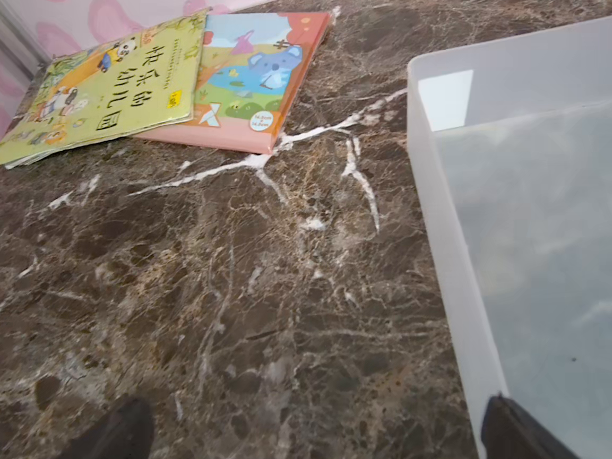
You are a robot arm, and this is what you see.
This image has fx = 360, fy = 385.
Does the surface at (468, 188) lie farther from the camera than the surface at (406, 404)? Format: JSON
=> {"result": true}
how far away is the surface at (585, 259) from the camera in this shot
Use metres. Format: JSON
=> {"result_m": 0.168}
Depth reading at the surface at (99, 113) in metres? Format: JSON
=> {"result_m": 0.307}
distance from camera to the surface at (306, 312) in metres? Format: JSON
=> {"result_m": 0.191}
Of the surface at (459, 103) and the surface at (494, 279), which one is farther from the camera? Format: JSON
=> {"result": "surface at (459, 103)"}
If I drew a straight line from the surface at (468, 188) to the surface at (585, 259), how long would it be in metres? Format: JSON
=> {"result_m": 0.063}
Calculate the distance from the surface at (494, 279) to the surface at (406, 404). Use metres. Format: JSON
=> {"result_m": 0.070}
Checking: how far is the surface at (306, 312) from the surface at (459, 103) in metres? Format: JSON
=> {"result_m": 0.144}
